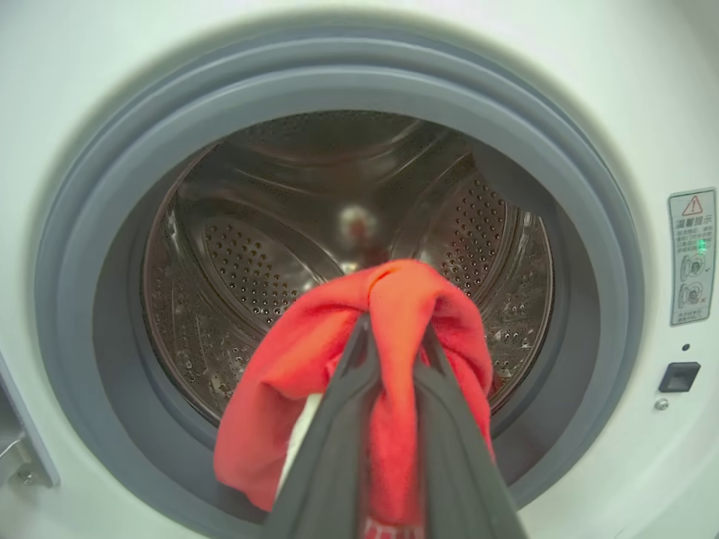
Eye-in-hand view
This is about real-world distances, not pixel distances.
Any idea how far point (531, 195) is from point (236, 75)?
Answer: Measured point to point, point (531, 195) and point (236, 75) are 15.6 cm apart.
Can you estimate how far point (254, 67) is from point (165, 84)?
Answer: The straight-line distance between point (165, 84) and point (254, 67) is 3.7 cm.
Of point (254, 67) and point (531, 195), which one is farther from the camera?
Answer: Of the pair point (531, 195) and point (254, 67), the one farther out is point (531, 195).
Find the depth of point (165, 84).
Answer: Point (165, 84) sits 15.4 cm from the camera.
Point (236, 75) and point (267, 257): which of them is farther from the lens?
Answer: As for point (236, 75) and point (267, 257), the farther away is point (267, 257).
